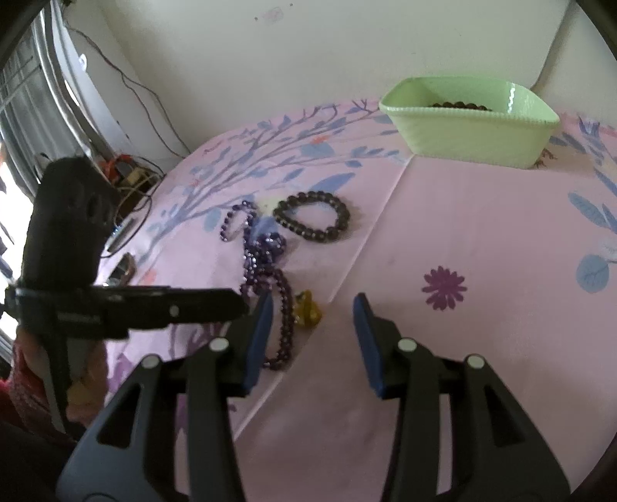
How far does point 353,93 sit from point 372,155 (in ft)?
0.66

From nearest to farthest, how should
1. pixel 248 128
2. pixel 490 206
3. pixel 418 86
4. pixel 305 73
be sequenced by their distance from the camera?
pixel 490 206
pixel 418 86
pixel 305 73
pixel 248 128

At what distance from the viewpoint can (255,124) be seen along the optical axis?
49.6cm

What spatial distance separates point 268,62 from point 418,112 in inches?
13.74

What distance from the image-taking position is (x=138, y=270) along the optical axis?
0.878 feet

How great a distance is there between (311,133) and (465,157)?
232 millimetres

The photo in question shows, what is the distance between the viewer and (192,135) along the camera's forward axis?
63.9 centimetres

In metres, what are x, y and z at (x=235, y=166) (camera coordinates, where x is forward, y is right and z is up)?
(0.354, -0.122, 0.125)

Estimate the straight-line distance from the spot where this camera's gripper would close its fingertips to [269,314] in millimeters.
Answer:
29

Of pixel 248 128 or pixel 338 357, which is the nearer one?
pixel 338 357

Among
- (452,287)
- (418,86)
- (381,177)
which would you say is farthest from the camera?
(418,86)

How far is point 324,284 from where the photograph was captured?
14.7 cm

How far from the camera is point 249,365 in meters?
0.07

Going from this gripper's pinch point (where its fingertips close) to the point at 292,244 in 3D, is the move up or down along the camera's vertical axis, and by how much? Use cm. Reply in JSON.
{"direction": "up", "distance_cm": 3.7}

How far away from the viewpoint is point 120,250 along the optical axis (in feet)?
1.19

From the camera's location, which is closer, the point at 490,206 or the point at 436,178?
the point at 490,206

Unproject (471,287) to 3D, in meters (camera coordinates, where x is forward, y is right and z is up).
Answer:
(0.107, 0.087, -0.023)

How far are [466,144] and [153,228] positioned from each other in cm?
44.4

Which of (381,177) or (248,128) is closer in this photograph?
(381,177)

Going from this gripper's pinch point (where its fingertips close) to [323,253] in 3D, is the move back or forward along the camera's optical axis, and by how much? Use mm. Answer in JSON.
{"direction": "forward", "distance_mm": 35}

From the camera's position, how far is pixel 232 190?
29.0 centimetres

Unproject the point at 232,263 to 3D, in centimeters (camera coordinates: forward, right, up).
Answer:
(19.5, -6.8, -1.6)

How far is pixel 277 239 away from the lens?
0.600ft

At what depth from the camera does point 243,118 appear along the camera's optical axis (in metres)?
0.50

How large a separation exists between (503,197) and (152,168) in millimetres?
886

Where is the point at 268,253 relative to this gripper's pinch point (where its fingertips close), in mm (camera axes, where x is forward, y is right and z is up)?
(49, -34, 29)

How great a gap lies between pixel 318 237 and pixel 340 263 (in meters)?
0.03
